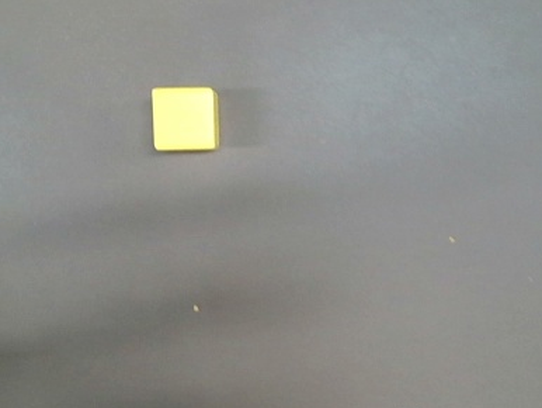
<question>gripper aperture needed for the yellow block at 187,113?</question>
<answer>Roughly 0.053 m.</answer>
